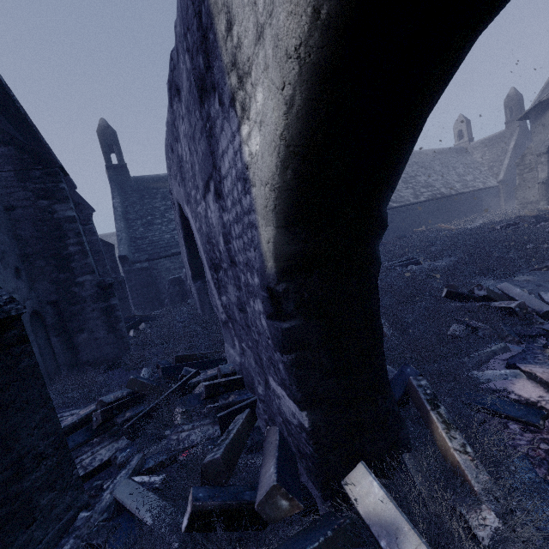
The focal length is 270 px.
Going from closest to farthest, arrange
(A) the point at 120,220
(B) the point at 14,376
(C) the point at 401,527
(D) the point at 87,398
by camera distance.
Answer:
(C) the point at 401,527 → (B) the point at 14,376 → (D) the point at 87,398 → (A) the point at 120,220

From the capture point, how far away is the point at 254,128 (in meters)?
1.44

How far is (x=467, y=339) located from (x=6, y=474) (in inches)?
201

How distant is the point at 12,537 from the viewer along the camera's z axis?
2064mm

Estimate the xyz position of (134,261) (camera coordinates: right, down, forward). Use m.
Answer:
(-7.31, -0.69, 14.30)

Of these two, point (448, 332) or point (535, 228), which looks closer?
point (448, 332)

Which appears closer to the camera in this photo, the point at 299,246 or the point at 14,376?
the point at 299,246

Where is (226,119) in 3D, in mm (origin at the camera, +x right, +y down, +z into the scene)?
(-311, -1013, 1796)

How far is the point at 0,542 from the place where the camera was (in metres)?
2.01

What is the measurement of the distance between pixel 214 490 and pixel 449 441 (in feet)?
5.95

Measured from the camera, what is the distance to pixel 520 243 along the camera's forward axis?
8.89 m

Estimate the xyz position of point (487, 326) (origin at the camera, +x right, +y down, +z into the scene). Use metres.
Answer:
(3.06, 0.74, 3.94)

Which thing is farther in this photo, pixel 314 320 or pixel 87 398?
pixel 87 398

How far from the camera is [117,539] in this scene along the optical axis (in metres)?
2.26

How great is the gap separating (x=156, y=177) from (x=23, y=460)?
70.3 feet

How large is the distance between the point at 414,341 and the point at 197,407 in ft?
10.6

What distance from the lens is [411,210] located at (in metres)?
23.5

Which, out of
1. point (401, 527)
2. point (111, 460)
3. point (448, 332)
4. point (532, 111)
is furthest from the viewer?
point (532, 111)

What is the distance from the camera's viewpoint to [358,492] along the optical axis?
1.85 metres

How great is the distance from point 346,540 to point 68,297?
7280 mm

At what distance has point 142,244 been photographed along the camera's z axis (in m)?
15.3

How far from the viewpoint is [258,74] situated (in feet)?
4.07

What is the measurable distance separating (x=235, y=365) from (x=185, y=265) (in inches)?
301
